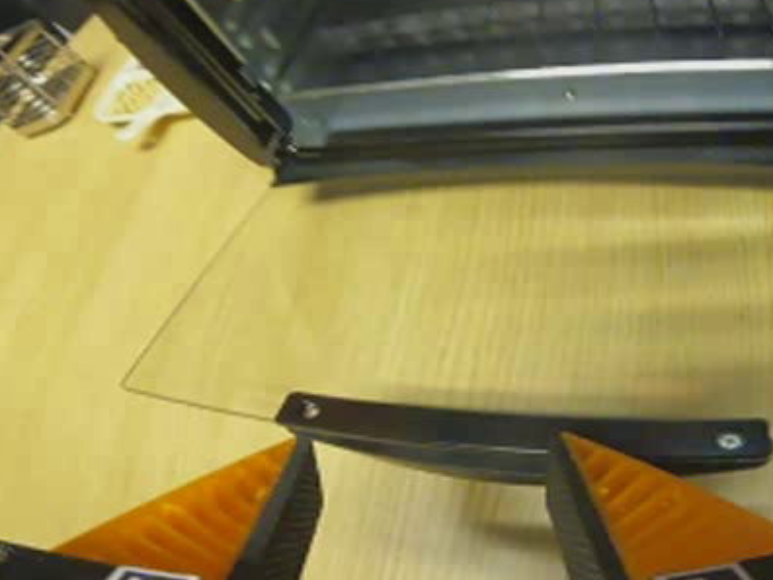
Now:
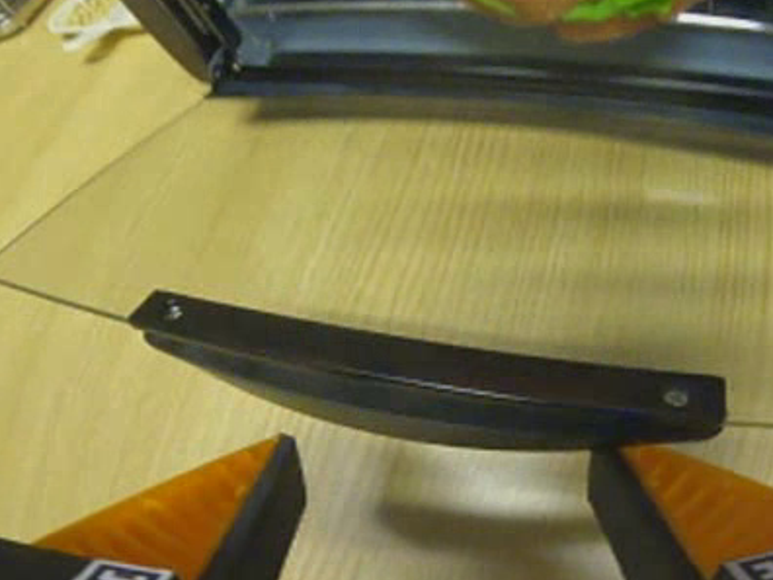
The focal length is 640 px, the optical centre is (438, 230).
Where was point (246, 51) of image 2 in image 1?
[299, 134]
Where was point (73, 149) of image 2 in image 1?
[144, 236]
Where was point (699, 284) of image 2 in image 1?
[753, 312]
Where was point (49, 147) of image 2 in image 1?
[121, 236]
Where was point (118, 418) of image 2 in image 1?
hidden
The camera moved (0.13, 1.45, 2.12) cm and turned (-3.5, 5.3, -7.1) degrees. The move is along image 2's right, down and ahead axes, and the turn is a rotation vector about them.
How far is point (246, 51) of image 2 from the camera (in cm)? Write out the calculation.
Match in image 1: (299, 134)
Lens distortion: too large to triangulate
Estimated depth ≈ 31.9 cm
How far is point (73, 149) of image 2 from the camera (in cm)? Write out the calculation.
Match in image 1: (144, 236)
Lens distortion: too large to triangulate
Estimated depth ≈ 38.0 cm
